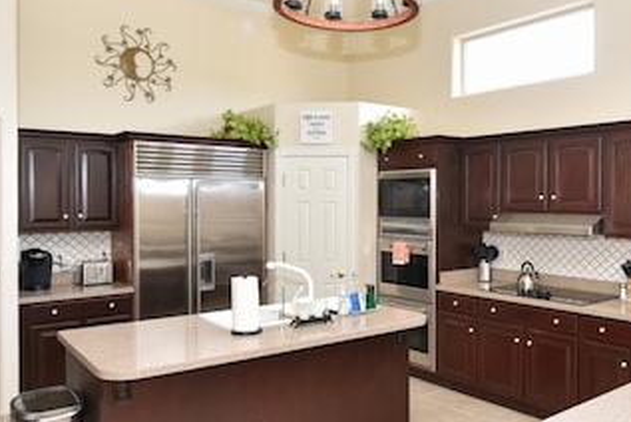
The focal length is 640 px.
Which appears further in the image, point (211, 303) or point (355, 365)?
point (211, 303)

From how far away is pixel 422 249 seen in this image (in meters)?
5.74

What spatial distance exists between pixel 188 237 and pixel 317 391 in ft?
8.90

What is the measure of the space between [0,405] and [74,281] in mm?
1530

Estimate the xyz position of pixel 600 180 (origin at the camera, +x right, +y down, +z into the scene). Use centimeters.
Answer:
(212, -23, 464)

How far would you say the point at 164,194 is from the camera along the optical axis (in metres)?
5.91

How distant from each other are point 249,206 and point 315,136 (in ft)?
3.05

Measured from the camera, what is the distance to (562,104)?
17.4ft

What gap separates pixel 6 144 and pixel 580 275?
4472 millimetres

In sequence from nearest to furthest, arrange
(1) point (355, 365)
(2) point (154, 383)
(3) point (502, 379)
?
(2) point (154, 383) → (1) point (355, 365) → (3) point (502, 379)

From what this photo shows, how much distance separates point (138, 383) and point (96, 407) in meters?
0.22

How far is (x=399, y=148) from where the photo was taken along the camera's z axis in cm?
603

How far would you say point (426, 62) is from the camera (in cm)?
669

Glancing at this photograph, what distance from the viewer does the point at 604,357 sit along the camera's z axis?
166 inches

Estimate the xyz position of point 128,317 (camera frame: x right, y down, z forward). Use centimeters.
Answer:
(-162, 95, 572)

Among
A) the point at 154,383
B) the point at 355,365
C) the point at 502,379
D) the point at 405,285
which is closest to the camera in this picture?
the point at 154,383

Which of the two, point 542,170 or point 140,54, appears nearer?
point 542,170

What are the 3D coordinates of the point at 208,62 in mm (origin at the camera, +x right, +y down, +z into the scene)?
(-1065, -1479, 6859)

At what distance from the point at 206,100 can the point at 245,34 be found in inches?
34.8

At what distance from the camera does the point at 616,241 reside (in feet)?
16.0

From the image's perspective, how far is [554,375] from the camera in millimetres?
4569

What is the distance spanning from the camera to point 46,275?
5.59m

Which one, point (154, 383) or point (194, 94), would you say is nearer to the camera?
point (154, 383)
